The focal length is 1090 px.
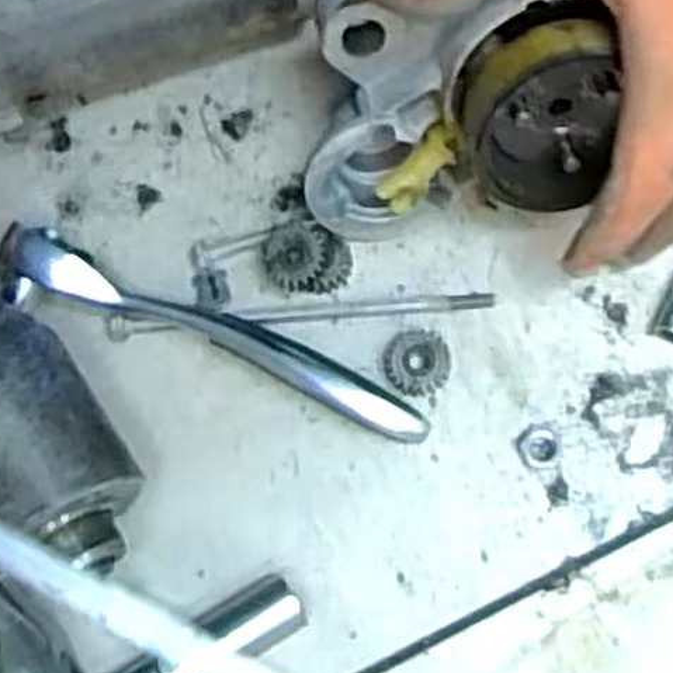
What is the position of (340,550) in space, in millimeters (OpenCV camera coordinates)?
(2, 67, 345)

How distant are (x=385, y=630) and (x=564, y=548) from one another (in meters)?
0.06

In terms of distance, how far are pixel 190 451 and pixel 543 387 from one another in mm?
117

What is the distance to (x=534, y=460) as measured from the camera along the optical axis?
347mm

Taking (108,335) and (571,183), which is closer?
(571,183)

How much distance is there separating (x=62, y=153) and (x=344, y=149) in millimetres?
113

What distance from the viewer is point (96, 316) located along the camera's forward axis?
370mm

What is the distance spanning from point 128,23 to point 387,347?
131 mm

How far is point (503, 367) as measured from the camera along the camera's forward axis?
1.169 feet

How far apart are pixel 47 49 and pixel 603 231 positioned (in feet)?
0.60

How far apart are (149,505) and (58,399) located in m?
0.05

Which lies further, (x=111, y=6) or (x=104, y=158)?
(x=104, y=158)

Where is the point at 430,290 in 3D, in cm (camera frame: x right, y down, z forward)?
(3.2, -1.6, 36.7)

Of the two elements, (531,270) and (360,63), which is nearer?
(360,63)

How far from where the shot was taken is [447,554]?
342 millimetres

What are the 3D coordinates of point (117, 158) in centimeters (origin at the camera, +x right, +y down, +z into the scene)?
(-7.6, -6.2, 38.7)

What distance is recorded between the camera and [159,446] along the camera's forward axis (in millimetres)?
359

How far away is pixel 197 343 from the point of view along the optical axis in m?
0.37

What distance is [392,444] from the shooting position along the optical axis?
1.155 ft

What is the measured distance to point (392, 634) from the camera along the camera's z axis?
13.28 inches

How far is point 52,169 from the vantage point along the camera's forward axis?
389 millimetres
